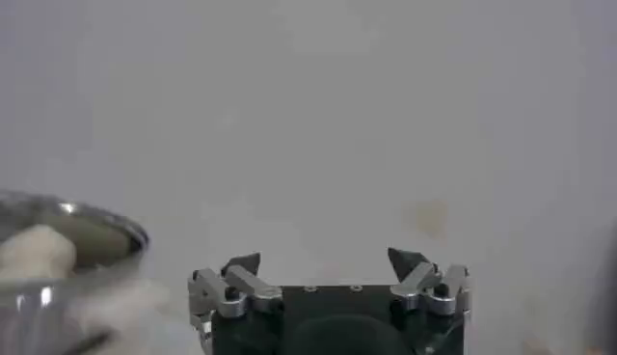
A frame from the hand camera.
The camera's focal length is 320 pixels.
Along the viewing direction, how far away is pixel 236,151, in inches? I'd estimate 24.2 in.
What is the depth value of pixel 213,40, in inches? 24.2 in from the camera.
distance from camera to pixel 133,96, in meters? That's 0.640 m.
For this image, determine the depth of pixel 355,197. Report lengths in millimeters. 583 mm.
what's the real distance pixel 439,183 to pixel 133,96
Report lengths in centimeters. 62.6 cm or so.
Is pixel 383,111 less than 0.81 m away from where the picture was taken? Yes
